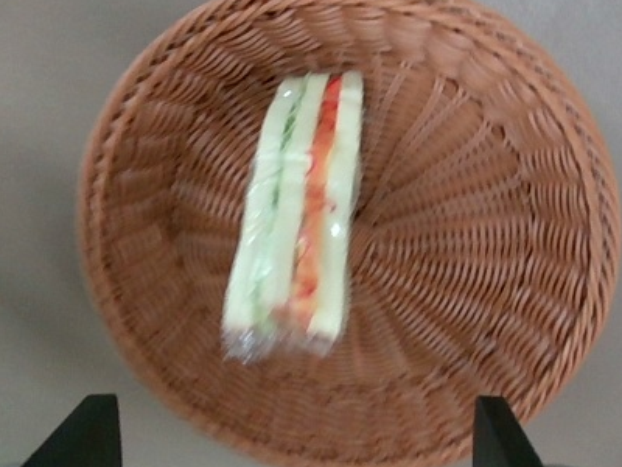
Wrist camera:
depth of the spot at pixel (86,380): 45 cm
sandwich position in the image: (296,214)
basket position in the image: (498,220)
